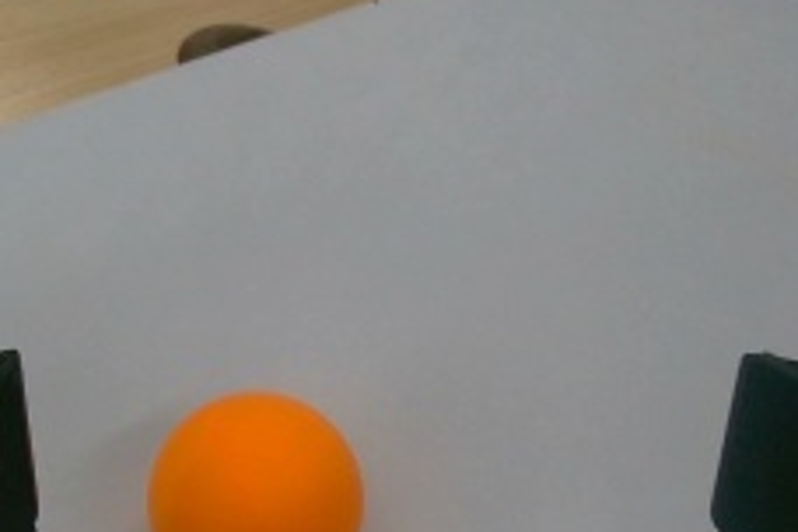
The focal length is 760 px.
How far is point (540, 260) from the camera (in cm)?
22.0
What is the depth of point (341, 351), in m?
0.19
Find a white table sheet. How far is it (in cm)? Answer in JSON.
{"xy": [533, 218], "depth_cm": 23.0}
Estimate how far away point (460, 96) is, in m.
0.26
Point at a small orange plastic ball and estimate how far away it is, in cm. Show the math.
Position in the image: (253, 498)
Opposite edges: (148, 504), (362, 504)
Size in the image = 362 - 148 = 214 px
Real size ≈ 3.9 cm
Distance = focal length × real size / size in the image = 760 × 3.9 / 214 = 13.9 cm
